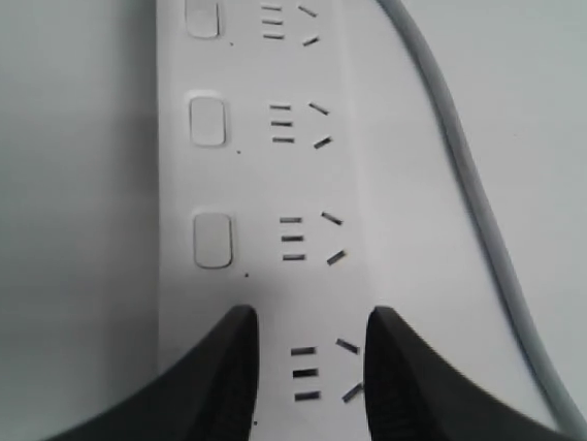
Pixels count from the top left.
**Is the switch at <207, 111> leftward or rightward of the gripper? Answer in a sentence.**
Relative to the end effector, the switch at <207, 111> falls on the left.

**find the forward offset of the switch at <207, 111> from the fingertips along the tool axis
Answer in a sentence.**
The approach-axis offset between the TCP and the switch at <207, 111> is 7.5 centimetres.

